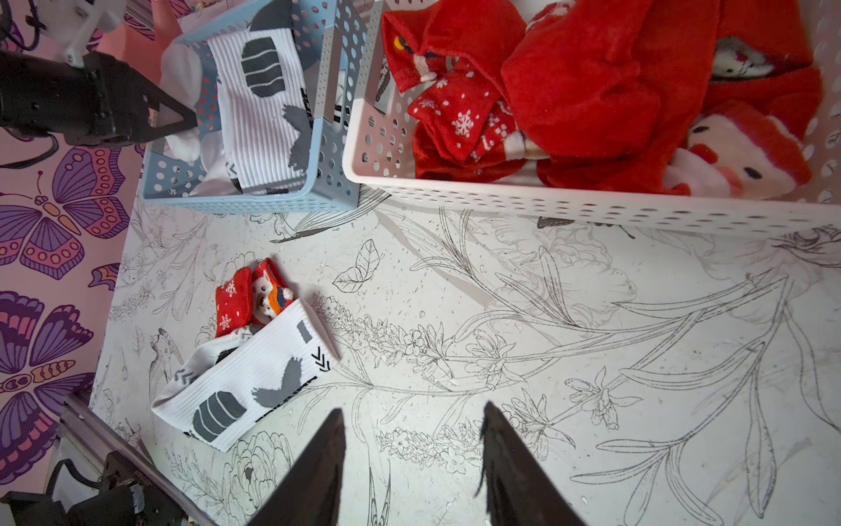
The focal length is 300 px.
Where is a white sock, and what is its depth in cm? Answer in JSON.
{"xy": [249, 384], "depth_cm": 32.8}
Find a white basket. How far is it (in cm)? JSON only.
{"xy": [378, 163], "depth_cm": 25.9}
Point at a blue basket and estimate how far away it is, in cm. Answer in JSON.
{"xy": [328, 26], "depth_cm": 26.1}
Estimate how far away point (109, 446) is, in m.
0.483
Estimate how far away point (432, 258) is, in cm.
28.4
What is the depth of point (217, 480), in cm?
37.1
